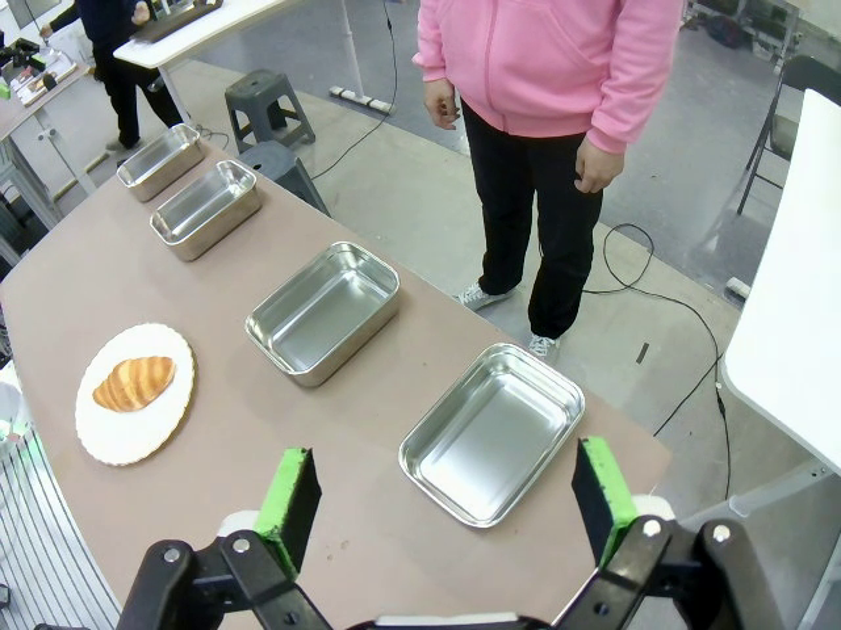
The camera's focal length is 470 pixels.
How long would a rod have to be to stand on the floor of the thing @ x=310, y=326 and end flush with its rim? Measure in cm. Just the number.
5.0
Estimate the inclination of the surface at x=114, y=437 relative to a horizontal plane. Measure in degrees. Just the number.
6
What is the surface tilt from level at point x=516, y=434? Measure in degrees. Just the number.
0
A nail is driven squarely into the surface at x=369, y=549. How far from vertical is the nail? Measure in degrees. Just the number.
0
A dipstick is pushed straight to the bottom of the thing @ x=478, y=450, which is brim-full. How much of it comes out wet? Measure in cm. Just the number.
5.1
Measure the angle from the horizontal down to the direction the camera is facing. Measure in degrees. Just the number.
56
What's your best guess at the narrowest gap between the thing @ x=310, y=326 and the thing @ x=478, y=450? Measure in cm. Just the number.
12.4
